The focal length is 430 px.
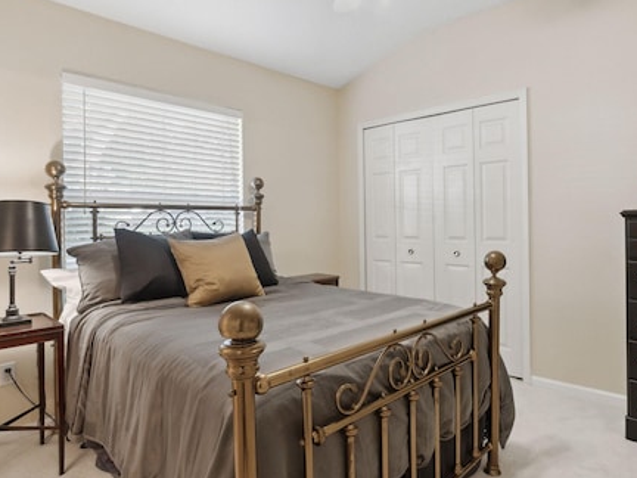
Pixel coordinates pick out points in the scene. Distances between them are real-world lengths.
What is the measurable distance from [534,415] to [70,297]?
2.71 m

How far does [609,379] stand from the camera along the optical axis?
101 inches

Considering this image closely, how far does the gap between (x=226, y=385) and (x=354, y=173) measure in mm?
3152

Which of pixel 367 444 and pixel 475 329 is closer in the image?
pixel 367 444

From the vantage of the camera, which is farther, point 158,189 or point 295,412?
point 158,189

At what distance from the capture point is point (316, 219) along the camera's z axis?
415 cm

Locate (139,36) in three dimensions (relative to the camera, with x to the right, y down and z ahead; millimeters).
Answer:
(-1175, -1358, 3064)

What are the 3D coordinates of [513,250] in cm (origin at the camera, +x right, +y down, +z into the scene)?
(143, 8, 300)

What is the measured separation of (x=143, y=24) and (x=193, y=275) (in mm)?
1802

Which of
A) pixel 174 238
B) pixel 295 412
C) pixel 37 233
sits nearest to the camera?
pixel 295 412

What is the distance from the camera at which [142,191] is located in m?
3.12

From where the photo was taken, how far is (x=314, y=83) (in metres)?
4.10

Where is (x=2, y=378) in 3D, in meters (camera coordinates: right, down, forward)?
(-1.68, 0.75, 2.60)

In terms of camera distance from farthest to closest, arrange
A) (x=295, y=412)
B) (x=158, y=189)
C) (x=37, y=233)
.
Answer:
(x=158, y=189) > (x=37, y=233) > (x=295, y=412)

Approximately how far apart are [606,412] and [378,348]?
6.59 ft

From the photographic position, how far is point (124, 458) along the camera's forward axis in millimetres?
1682

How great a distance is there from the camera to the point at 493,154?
10.1 feet

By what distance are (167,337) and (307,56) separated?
273cm

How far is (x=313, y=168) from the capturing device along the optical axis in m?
4.11

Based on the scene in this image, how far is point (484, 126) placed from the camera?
124 inches

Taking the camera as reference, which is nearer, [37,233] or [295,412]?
[295,412]

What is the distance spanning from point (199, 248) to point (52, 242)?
2.18 feet

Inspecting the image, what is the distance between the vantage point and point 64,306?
2.68 m
